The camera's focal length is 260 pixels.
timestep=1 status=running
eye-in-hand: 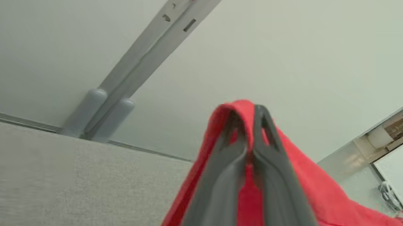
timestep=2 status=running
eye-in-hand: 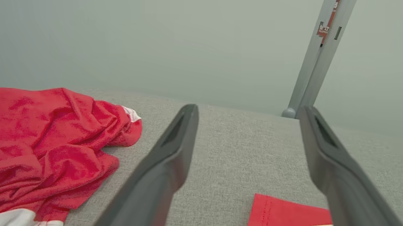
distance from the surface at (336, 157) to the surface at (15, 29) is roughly 85.0 cm
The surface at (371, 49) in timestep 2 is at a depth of 61.4 cm.
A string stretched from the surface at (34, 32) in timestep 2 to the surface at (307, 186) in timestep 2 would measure 74.9 cm.
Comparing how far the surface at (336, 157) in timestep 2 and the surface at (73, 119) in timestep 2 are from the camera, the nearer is the surface at (336, 157) in timestep 2.
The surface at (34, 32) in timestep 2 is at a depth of 70.5 cm.
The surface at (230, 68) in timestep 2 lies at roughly 68.9 cm from the camera.
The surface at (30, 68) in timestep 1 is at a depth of 52.3 cm.
